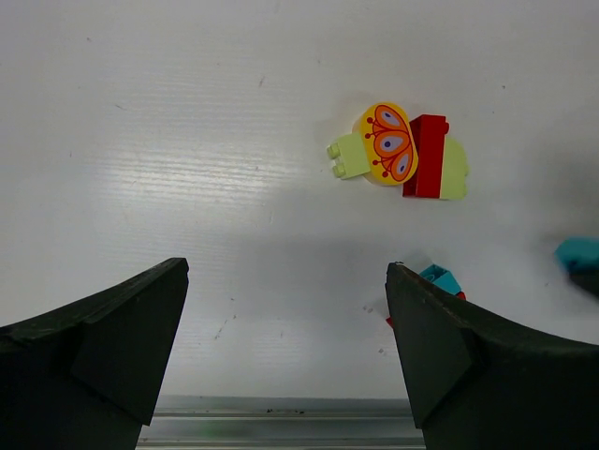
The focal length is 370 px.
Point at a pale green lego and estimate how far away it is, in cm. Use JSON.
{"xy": [348, 152], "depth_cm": 27.8}
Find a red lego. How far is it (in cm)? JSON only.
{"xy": [429, 128], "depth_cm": 27.9}
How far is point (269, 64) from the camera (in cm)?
29.9
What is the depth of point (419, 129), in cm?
28.1
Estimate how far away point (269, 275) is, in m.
0.314
